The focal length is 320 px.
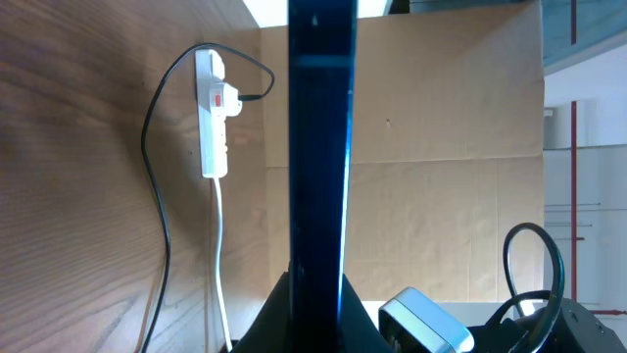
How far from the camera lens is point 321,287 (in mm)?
63

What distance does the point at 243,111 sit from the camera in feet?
2.514

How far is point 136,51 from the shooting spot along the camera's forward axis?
0.360 m

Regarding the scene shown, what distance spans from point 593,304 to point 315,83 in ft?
13.208

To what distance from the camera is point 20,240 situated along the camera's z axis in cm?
22.4

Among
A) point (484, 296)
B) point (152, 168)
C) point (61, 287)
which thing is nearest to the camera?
point (61, 287)

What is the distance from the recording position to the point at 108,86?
0.315 m

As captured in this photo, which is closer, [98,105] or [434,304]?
[434,304]

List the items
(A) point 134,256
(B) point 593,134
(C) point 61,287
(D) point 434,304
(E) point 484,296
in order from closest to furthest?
(D) point 434,304
(C) point 61,287
(A) point 134,256
(E) point 484,296
(B) point 593,134

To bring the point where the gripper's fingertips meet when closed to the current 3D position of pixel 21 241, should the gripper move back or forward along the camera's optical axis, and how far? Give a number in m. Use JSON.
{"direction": "forward", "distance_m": 0.129}

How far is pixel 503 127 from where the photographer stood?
84.9 centimetres

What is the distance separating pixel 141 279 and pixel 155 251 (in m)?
0.038

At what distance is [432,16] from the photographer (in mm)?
848

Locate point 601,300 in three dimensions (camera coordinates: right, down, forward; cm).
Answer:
(261.9, 113.6, 289.7)

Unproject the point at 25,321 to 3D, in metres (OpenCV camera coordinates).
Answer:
(-0.209, 0.104, 0.227)

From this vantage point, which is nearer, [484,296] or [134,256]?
[134,256]

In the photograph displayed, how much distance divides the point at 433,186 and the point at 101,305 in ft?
2.646

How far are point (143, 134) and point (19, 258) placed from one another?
18.0cm

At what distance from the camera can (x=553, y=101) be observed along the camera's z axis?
8.363 feet

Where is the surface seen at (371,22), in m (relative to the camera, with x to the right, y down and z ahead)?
(0.153, -0.426, 0.872)

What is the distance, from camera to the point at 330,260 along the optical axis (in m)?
0.061

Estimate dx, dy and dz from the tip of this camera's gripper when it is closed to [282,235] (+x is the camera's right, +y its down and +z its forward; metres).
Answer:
(-0.103, 0.150, 0.899)

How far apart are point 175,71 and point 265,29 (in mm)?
571

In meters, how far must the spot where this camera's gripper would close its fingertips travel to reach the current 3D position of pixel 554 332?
0.181

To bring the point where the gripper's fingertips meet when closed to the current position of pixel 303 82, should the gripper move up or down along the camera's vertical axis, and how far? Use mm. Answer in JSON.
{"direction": "up", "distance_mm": 49}

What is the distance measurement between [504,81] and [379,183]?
16.70 inches

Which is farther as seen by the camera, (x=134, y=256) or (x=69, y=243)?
(x=134, y=256)
